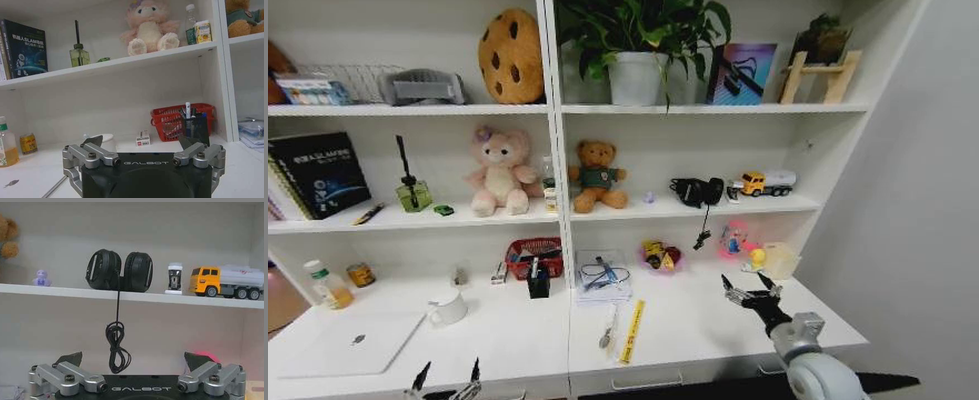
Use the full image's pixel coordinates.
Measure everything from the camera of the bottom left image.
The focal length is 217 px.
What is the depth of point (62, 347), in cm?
70.2
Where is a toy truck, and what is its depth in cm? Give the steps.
Position in the image: (227, 281)
Edge pixels: (190, 279), (263, 284)
Span in the image = sqrt((263 - 190)^2 + (284 - 279)^2) = 73 px
Real span: about 20.2 cm
Distance = focal length * real span / span in the image = 217 * 20.2 / 73 = 60.0 cm
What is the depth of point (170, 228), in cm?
70.9
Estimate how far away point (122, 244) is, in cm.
69.8
